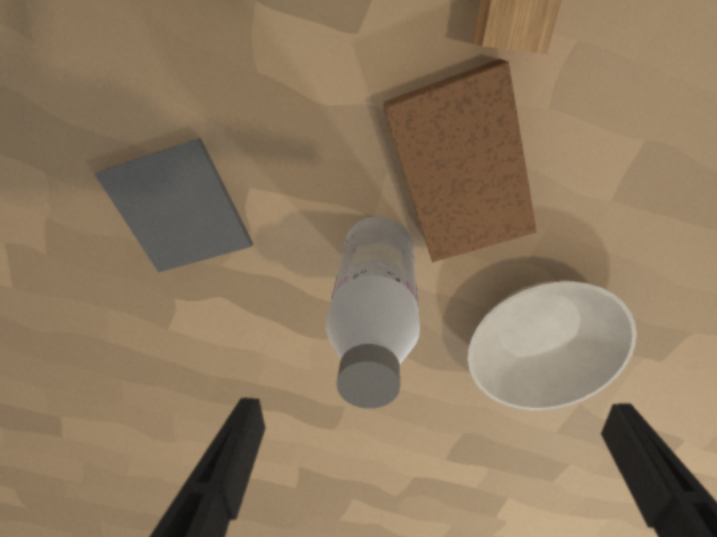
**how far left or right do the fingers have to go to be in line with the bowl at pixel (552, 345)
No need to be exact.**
right: 5 inches

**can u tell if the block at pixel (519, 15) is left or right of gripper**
right

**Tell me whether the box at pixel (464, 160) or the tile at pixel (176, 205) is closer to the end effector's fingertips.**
the box

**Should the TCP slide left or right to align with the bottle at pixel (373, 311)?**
left

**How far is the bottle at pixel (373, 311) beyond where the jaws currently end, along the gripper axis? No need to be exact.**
roughly 4 inches

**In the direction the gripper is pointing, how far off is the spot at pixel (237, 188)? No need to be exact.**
roughly 9 inches

